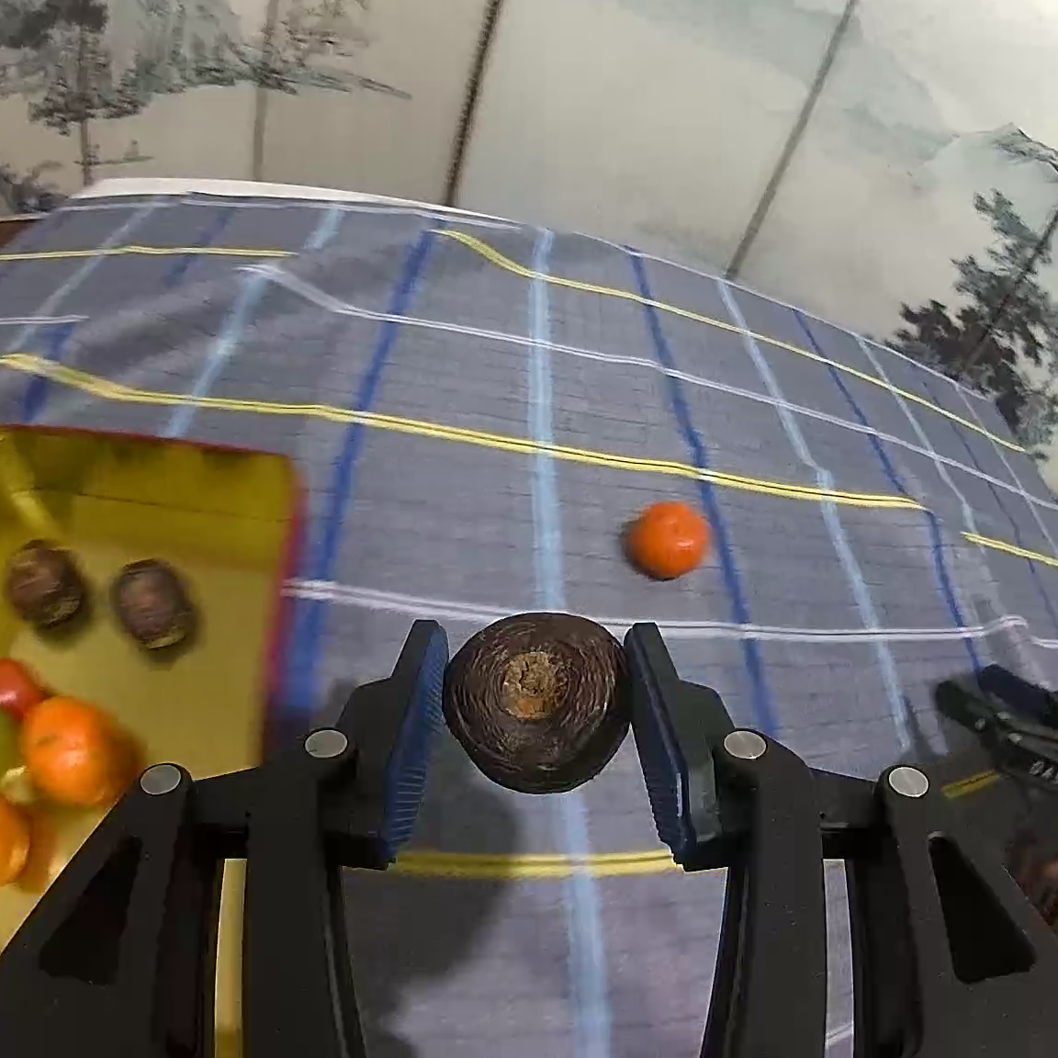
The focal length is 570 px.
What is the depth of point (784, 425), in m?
0.411
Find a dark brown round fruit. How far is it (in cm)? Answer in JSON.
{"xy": [537, 703], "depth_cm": 10.7}
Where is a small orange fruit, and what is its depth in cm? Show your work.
Pixel: (665, 536)
Edges: (640, 570), (694, 511)
Size in the image = sqrt((694 - 640)^2 + (570 - 511)^2) = 80 px
True size: about 4.0 cm
Distance = focal length * true size / size in the image = 570 * 4.0 / 80 = 28.5 cm
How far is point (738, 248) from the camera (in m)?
0.856
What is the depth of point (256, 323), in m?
0.324
